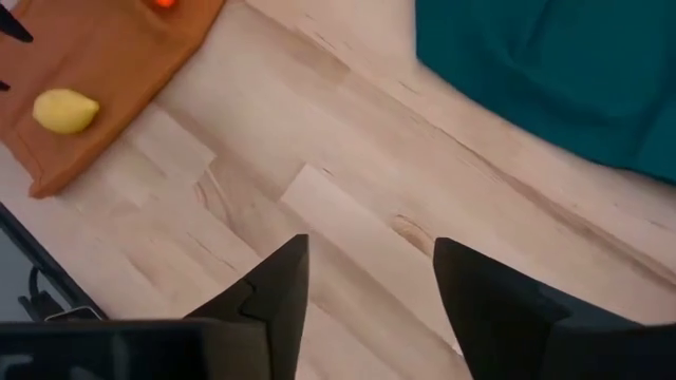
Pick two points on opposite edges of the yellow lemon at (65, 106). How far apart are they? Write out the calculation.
Actual size: about 4.6 cm
Edges: (53, 132), (74, 91)
Apparent size = sqrt((74 - 53)^2 + (132 - 91)^2) = 46 px
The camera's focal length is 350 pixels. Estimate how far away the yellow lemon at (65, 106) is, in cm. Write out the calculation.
Depth = focal length * actual size / apparent size = 350 * 4.6 / 46 = 35.0 cm
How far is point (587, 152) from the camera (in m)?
0.262
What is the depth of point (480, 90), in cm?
28.2
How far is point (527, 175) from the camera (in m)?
0.274
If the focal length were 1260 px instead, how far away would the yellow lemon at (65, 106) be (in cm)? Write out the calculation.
Depth = focal length * actual size / apparent size = 1260 * 4.6 / 46 = 126.0 cm
